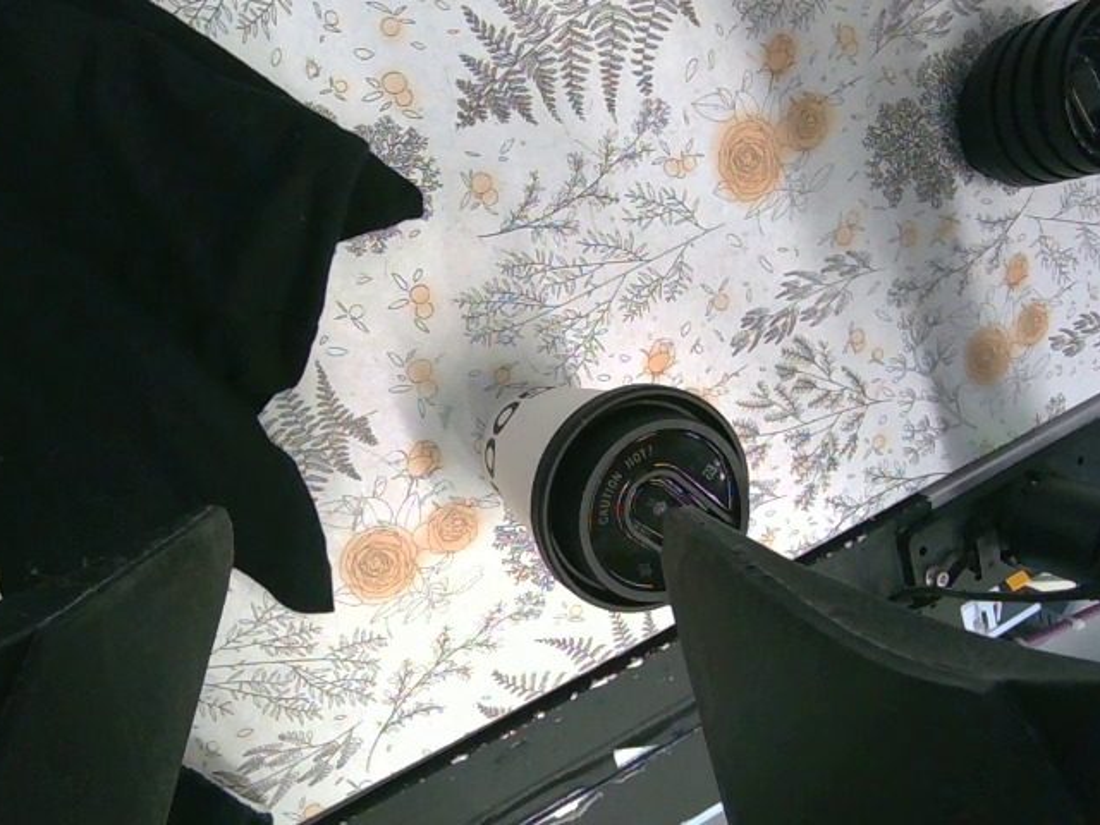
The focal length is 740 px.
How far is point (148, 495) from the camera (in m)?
0.31
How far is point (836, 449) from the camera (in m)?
0.45
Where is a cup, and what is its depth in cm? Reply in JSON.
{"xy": [600, 456], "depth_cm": 26.1}
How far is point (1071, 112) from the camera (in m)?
0.38
